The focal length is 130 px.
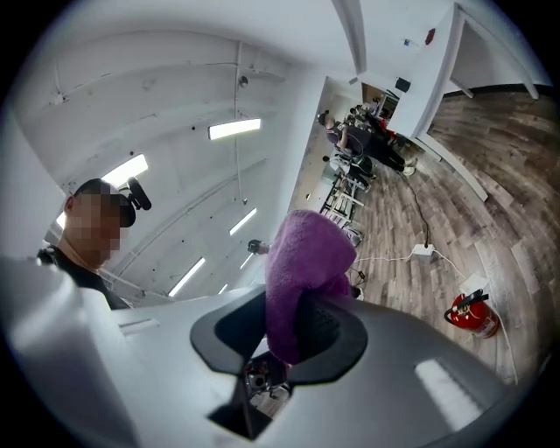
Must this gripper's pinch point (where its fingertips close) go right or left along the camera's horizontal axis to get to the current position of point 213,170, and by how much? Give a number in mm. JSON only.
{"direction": "left", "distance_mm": 1524}

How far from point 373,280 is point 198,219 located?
383.4 centimetres

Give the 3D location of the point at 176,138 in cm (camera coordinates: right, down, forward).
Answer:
(-167.6, -129.4, 155.2)

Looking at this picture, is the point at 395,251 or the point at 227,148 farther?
the point at 227,148

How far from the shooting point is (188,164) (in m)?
2.033

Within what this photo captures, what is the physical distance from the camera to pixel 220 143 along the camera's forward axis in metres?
2.394

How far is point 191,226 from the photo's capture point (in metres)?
3.015

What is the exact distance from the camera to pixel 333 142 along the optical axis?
183.1 centimetres

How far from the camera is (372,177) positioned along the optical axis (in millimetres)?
3461

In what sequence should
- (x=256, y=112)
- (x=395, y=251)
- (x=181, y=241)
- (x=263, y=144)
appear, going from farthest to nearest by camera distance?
(x=263, y=144), (x=181, y=241), (x=256, y=112), (x=395, y=251)

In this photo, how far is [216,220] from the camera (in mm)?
3823

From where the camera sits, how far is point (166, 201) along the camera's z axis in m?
1.969

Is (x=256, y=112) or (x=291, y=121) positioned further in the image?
(x=291, y=121)

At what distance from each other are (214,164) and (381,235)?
3.400 meters

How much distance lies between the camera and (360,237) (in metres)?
2.301

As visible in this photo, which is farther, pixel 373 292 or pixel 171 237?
pixel 171 237

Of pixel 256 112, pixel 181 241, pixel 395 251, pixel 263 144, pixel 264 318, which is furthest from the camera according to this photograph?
pixel 263 144

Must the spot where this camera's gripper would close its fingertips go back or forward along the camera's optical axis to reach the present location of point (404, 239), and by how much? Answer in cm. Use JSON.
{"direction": "forward", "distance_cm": 104.8}

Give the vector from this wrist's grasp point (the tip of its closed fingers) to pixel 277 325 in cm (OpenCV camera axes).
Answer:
(0.3, 2.6, -2.2)

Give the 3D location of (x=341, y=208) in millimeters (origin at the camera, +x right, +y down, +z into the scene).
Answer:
(2082, -432, 4470)

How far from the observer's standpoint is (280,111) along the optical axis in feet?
9.439

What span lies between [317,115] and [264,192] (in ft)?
10.540

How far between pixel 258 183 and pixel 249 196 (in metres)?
0.556

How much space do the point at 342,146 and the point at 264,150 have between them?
2.782 meters

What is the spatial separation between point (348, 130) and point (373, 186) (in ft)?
7.246

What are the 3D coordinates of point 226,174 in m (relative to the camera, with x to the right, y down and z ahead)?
(-1.410, -1.152, 3.055)

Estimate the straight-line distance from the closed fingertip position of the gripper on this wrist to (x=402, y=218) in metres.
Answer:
1.972
